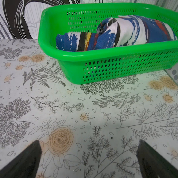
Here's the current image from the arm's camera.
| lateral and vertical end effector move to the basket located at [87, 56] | left by 0 centimetres and up by 6 centimetres |
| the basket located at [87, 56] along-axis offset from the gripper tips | 9 centimetres |
